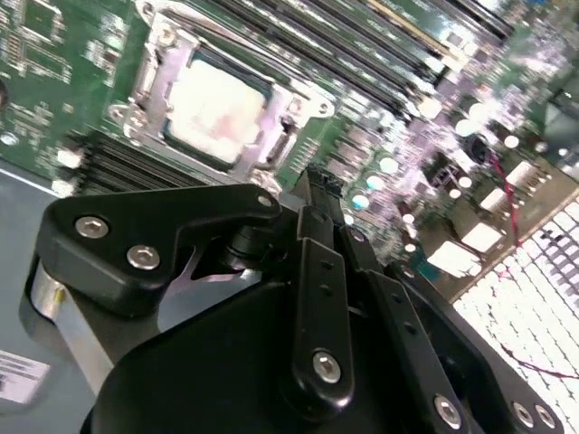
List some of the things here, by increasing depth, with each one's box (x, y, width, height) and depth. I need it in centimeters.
- green circuit board: [0, 0, 579, 257]; 17.0 cm
- silver CPU processor: [109, 0, 226, 193]; 17.9 cm
- red wire: [491, 154, 88, 226]; 18.7 cm

